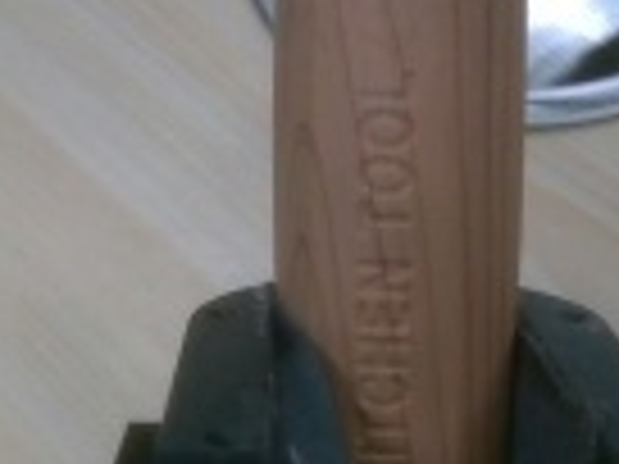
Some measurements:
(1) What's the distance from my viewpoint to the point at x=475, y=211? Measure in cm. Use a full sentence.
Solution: From the lens, the point at x=475, y=211 is about 8.7 centimeters away.
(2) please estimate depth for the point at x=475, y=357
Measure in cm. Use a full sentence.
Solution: Judging by eye, the point at x=475, y=357 is 9.0 centimeters from the camera.
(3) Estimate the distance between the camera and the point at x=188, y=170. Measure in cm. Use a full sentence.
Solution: From where the picture was taken, the point at x=188, y=170 is about 24.6 centimeters away.
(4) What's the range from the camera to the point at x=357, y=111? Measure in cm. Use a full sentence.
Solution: In camera coordinates, the point at x=357, y=111 has a depth of 8.6 centimeters.
